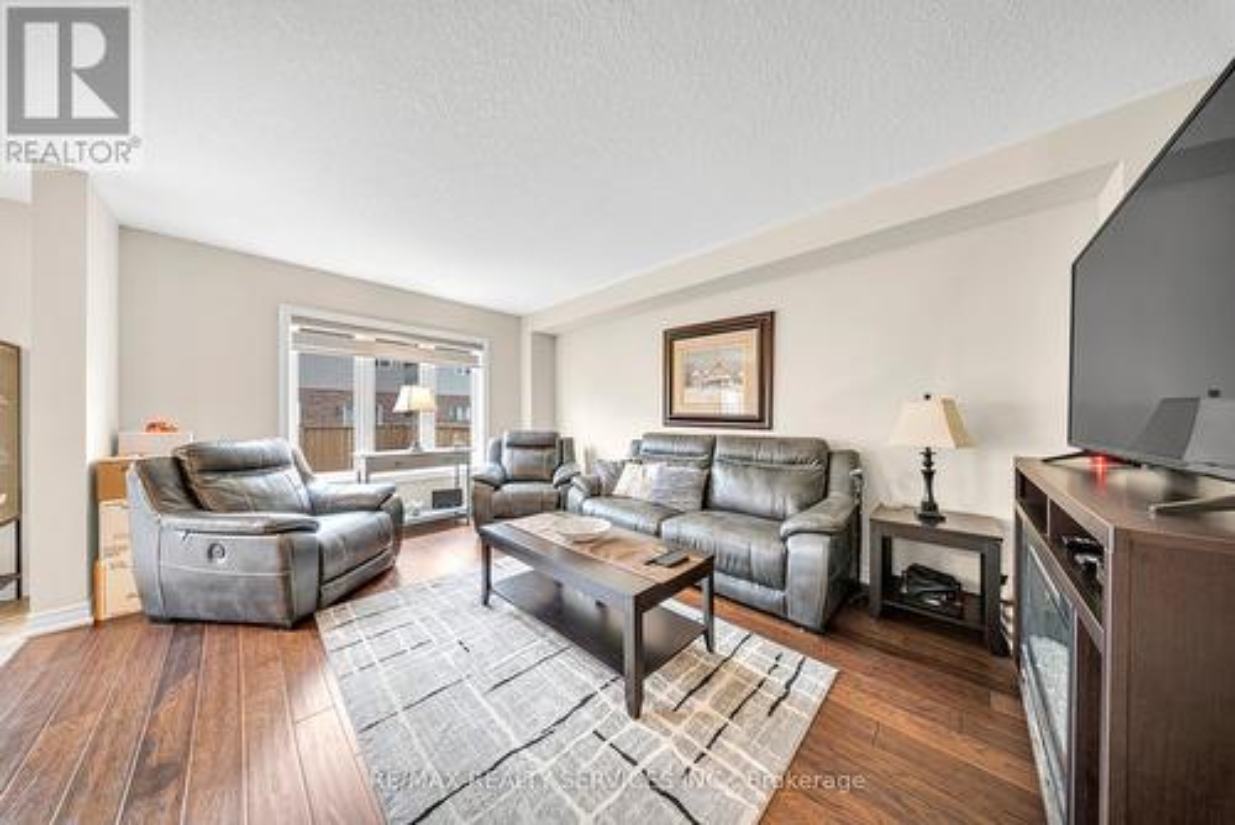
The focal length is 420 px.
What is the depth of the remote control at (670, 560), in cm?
182.6
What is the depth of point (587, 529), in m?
2.174
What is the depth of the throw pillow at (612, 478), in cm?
352.9
